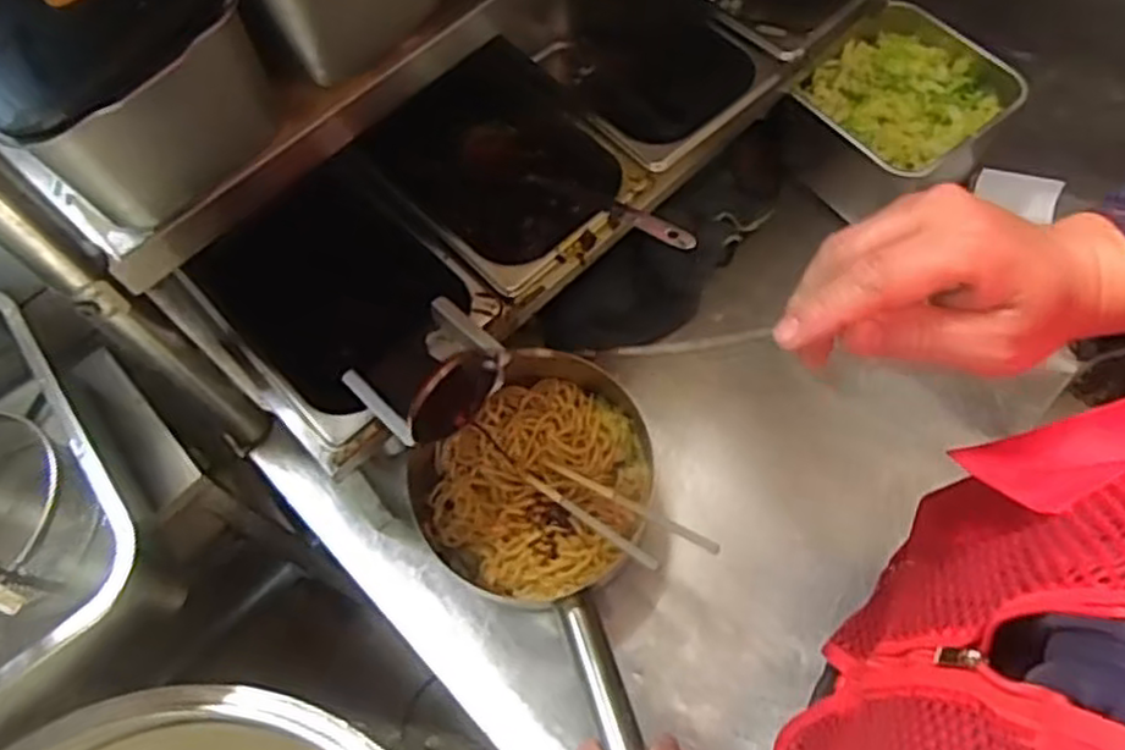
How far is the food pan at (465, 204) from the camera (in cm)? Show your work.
Endpoints: (431, 81), (580, 262)
Real size ≈ 21.6 cm
Size in the image = √((580 - 431)² + (262 - 81)²) = 234 px
Focal length ≈ 850 px
Distance from the camera = focal length × real size / size in the image = 850 × 21.6 / 234 = 78.5 cm
